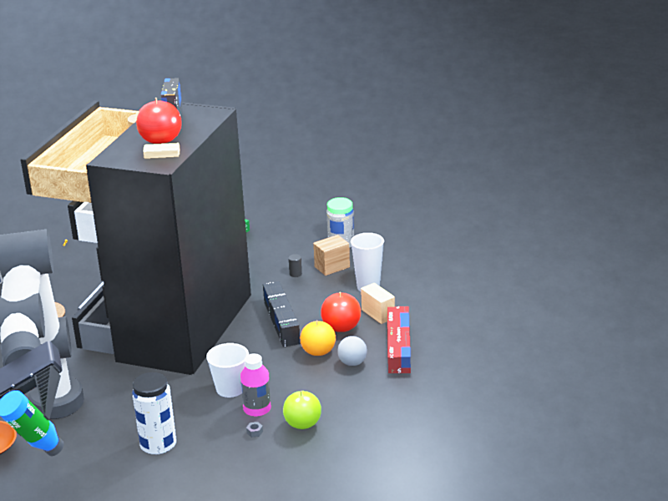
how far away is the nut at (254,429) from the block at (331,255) about 0.58 meters
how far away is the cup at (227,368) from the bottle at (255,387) about 0.07 meters
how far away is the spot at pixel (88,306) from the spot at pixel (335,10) about 2.09 meters
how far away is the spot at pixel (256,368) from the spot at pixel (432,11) about 2.30 meters
